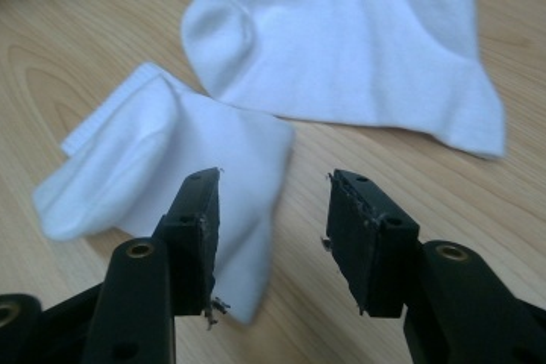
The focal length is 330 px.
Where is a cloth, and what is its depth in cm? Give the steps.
Pixel: (357, 62)
Edge pixels: (200, 78), (489, 78)
Apparent span = 489 − 200 = 289 px
Real span ≈ 14.6 cm
Distance from the camera = focal length × real span ÷ apparent span = 330 × 14.6 ÷ 289 = 16.7 cm
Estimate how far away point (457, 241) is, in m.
0.15
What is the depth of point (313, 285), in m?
0.14
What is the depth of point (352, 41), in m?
0.18
